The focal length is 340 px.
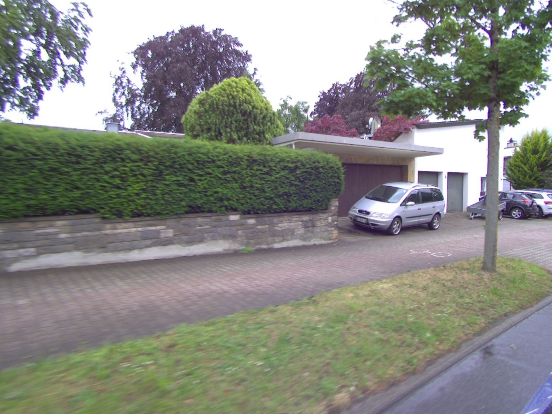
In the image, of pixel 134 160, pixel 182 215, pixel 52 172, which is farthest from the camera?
pixel 182 215

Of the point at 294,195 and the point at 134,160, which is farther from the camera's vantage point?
the point at 294,195

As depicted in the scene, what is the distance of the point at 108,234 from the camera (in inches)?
248

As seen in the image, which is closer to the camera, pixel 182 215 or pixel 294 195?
pixel 182 215

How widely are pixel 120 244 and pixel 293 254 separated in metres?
3.47

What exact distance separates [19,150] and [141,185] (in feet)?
6.14

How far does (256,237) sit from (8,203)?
472cm

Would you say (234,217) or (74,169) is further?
(234,217)

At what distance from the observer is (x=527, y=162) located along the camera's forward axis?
29.6 metres

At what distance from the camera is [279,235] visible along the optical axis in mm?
8713

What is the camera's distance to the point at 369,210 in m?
12.0

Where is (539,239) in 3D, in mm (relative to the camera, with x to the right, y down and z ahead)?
(8826, 1045, 11215)

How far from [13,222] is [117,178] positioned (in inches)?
64.3

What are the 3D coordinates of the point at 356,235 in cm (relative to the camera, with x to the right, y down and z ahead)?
(270, 90, 1143)

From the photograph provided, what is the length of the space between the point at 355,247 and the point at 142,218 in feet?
17.0

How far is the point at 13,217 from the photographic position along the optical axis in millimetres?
5481

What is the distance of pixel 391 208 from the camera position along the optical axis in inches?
460

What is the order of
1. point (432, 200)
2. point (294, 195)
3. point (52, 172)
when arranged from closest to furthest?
1. point (52, 172)
2. point (294, 195)
3. point (432, 200)

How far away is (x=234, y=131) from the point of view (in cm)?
1186

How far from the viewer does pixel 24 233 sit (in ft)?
18.2

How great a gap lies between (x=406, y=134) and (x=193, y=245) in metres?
13.6

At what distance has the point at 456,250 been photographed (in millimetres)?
8602

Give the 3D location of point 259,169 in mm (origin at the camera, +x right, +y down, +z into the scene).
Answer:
(-375, -850, 8141)
